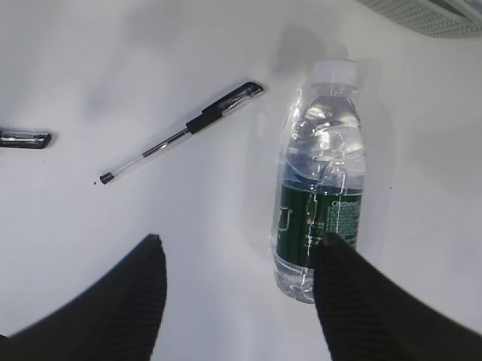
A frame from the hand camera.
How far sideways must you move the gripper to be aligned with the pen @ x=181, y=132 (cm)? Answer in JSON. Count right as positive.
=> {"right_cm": -4.4}
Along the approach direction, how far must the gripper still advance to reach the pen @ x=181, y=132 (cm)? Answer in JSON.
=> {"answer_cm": 18.7}
